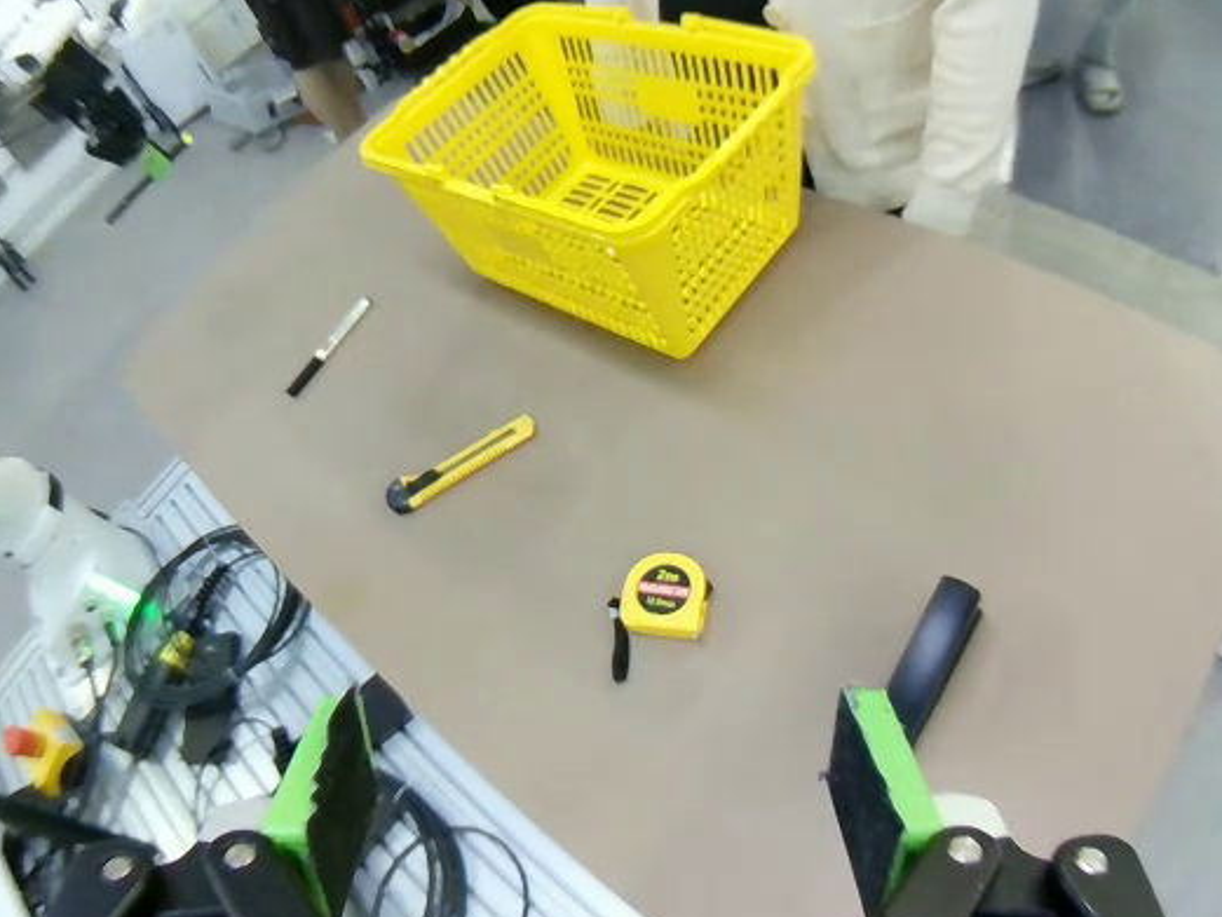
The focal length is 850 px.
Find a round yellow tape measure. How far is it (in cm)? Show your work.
Pixel: (667, 589)
Edge pixels: (615, 630), (707, 577)
Apparent size = √((707 − 615)² + (630 − 577)²) = 106 px
Actual size ≈ 7.6 cm
Distance = focal length × actual size / apparent size = 850 × 7.6 / 106 = 60.9 cm
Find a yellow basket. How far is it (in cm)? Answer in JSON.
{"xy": [603, 160], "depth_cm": 89.1}
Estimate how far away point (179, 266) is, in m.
2.900
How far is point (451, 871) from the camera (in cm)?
66.9
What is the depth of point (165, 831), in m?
0.774
